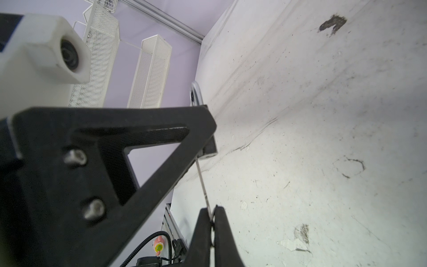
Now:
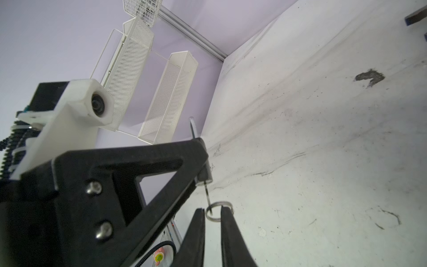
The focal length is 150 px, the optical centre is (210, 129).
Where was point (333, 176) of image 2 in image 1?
[303, 135]
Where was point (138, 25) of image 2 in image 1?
[99, 13]
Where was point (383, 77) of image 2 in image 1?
[345, 21]
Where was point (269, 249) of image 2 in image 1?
[250, 220]
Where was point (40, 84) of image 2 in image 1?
moved
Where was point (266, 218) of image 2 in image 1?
[246, 191]
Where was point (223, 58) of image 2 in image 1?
[200, 40]
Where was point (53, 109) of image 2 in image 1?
moved
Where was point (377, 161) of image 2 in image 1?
[342, 110]
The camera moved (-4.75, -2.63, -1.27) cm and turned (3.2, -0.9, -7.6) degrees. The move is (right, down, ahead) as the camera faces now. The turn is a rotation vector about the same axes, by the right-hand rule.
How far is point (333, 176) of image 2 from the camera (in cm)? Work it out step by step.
In image 1: (303, 135)
Lens distortion: small
Without the rotation = (303, 135) rotated by (-3.2, 0.9, 7.6) degrees = (305, 156)
Parallax in x = 305 - 333 = -28 px
Pixels from centre = 305 - 210 = 95 px
Depth = (focal length × move right - pixels from centre × move ahead) / parallax = (150 × (-4.75) - 95 × (-1.27)) / (-28) = (-712.5 - (-120.65)) / (-28) = -591.85 / (-28) = 21.1 cm
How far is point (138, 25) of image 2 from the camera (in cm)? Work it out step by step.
In image 1: (99, 13)
Lens distortion: small, but non-square pixels can throw off triangulation
Depth ≈ 44.8 cm
